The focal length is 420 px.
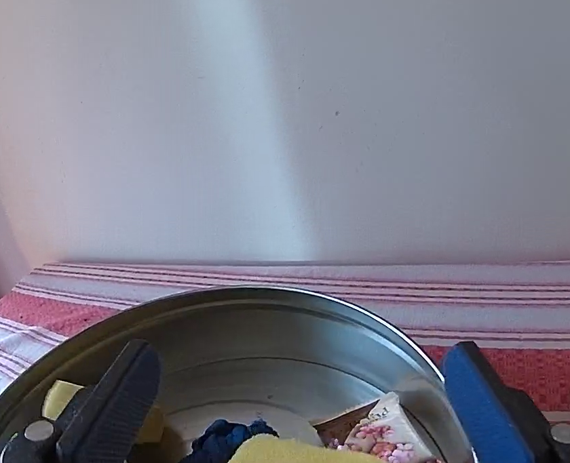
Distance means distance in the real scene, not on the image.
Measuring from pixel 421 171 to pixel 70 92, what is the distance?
1.225ft

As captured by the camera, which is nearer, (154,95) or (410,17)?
(410,17)

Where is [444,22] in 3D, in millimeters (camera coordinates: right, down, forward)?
(114, -151, 263)

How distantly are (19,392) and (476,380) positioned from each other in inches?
10.01

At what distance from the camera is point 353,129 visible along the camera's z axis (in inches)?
12.94

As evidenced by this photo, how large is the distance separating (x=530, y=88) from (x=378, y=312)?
0.21 meters

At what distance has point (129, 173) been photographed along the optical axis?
16.97 inches

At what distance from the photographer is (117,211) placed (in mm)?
466

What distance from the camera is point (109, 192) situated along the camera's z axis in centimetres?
45.7

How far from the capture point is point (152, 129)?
15.52 inches

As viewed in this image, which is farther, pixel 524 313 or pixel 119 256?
pixel 119 256

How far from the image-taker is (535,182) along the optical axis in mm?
294

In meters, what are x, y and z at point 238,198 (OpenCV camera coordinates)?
(-0.044, -0.031, 0.400)

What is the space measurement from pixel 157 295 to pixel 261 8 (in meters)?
0.28

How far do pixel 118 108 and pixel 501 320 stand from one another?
398 mm

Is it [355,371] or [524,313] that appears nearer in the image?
[355,371]

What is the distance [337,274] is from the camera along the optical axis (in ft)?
1.23

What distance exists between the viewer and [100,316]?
0.38m

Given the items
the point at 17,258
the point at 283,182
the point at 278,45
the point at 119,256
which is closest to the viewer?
the point at 278,45

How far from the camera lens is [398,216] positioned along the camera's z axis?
35.4 centimetres

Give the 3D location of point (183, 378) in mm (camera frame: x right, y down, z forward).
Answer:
(-69, 99, 268)

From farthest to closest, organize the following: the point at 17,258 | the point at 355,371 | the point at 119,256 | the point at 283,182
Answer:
the point at 17,258 > the point at 119,256 > the point at 283,182 > the point at 355,371
